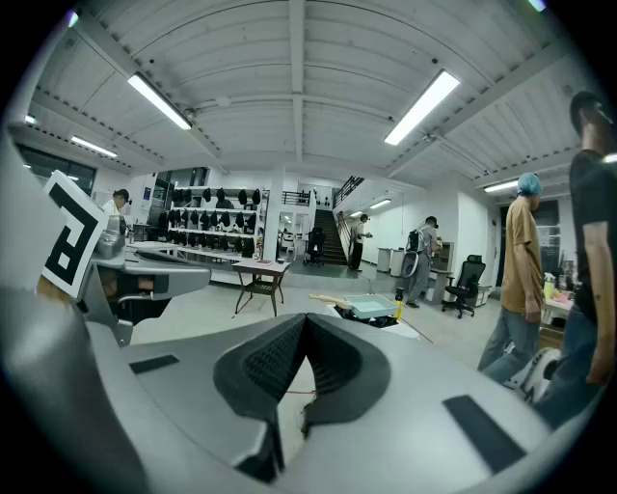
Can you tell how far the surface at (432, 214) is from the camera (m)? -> It's 2.683 metres away.
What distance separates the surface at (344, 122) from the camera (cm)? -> I'd estimate 171.3 centimetres.
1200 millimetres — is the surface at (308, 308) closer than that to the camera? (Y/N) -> N
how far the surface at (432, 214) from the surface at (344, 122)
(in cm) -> About 271.3 centimetres.
